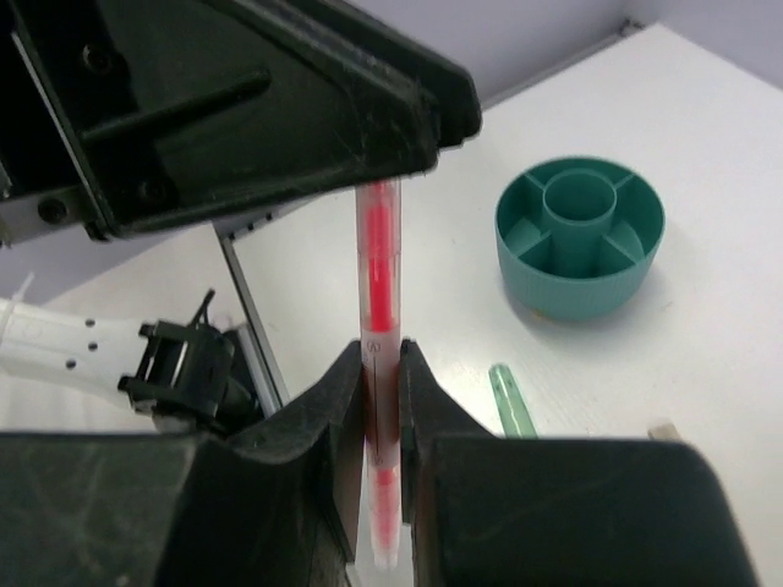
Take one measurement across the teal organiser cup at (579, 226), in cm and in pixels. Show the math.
Physical span ≈ 16.2 cm
Edge pixels: (579, 158), (579, 319)
Span in the image = 319 - 158 = 161 px
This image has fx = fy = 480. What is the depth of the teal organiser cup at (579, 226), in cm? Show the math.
Distance = focal length × physical span / span in the image = 480 × 16.2 / 161 = 48.3 cm
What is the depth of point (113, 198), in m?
0.112
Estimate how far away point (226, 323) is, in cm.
57.3
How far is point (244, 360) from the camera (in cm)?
54.2
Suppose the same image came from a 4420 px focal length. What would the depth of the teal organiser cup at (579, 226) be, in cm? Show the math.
Distance = focal length × physical span / span in the image = 4420 × 16.2 / 161 = 444.7 cm
